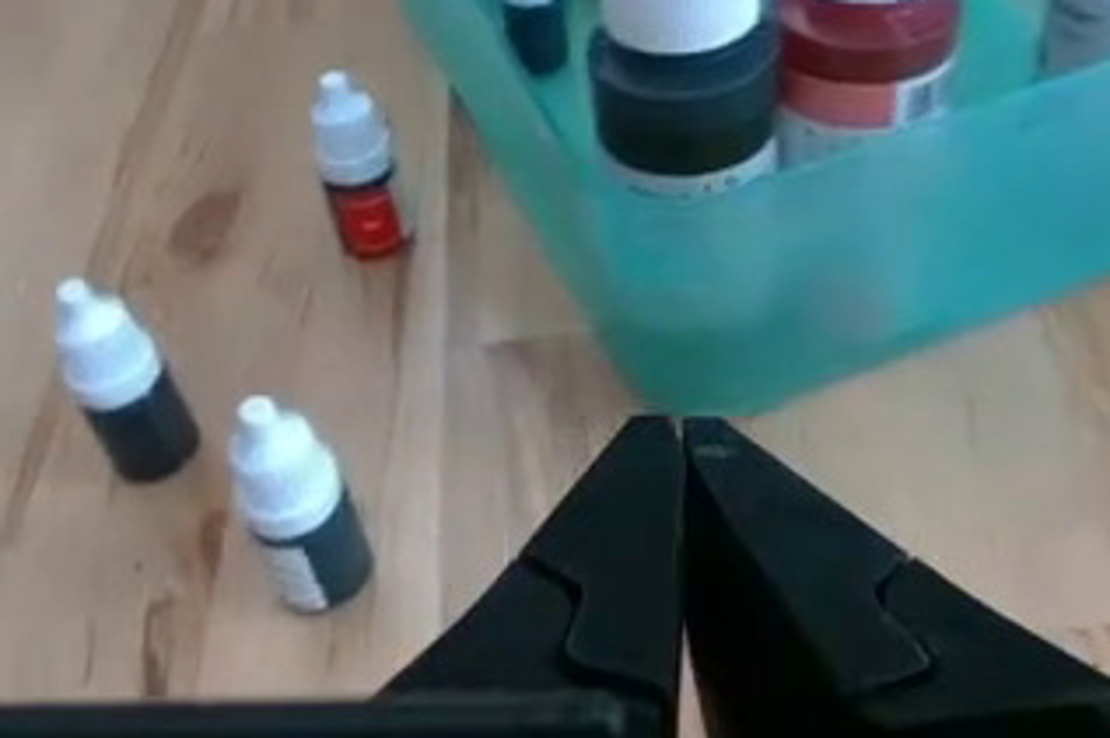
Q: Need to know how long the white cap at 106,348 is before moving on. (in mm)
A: 27 millimeters
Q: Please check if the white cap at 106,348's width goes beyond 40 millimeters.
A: nope
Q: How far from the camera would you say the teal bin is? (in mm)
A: 209 millimeters
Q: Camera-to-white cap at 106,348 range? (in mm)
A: 221 millimeters
